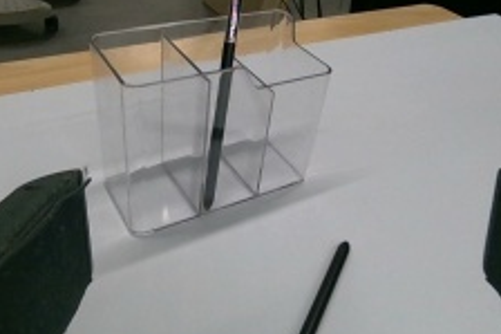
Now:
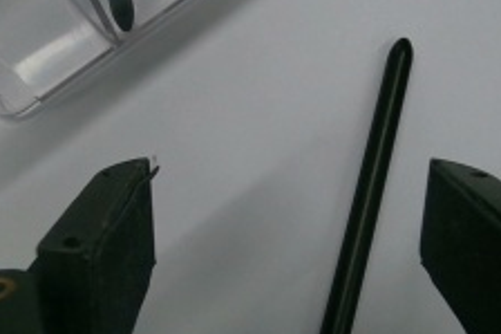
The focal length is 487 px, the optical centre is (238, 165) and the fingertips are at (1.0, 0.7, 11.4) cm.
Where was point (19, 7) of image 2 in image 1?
[151, 188]
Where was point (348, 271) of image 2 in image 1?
out of view
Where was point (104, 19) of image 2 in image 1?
[200, 198]
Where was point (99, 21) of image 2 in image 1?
[197, 199]
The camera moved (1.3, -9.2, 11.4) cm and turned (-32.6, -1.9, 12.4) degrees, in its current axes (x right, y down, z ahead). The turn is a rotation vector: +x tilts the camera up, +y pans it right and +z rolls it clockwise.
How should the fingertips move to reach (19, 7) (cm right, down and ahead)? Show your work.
Match in image 1: (151, 188)
Lens distortion: small
Corrected for the turn = (151, 188) rotated by (32.6, 1.9, -12.4) degrees = (132, -91)
Disparity in x = 132 - 19 = 113 px
Pixels from centre = 132 - 238 = -106 px
Depth = (focal length * move right - pixels from centre * move ahead) / disparity = (487 * 1.3 - (-106) * 11.4) / 113 = (633.1 - (-1208.4)) / 113 = 1841.5 / 113 = 16.3 cm
Right of the camera = (x - centre x) * depth / focal length = (19 - 238) * 16.3 / 487 = -7.3 cm
Down from the camera = (y - centre y) * depth / focal length = (7 - 165) * 16.3 / 487 = -5.3 cm
Offset = (right, down, depth) - fingertips = (-7.3, -5.3, 16.3) - (1.0, 0.7, 11.4) = (-8.3, -6.0, 4.9) cm
Would the fingertips close on that exact spot? no
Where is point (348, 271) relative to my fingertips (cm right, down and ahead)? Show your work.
Match in image 1: out of view, so can't triangulate
Depth: about 12.7 cm
Right of the camera = (x - centre x) * depth / focal length = (348 - 238) * 12.7 / 487 = 2.9 cm
Down from the camera = (y - centre y) * depth / focal length = (271 - 165) * 12.7 / 487 = 2.8 cm
Offset = (right, down, depth) - fingertips = (2.9, 2.8, 12.7) - (1.0, 0.7, 11.4) = (1.9, 2.1, 1.3) cm
Would the fingertips close on that exact spot? no
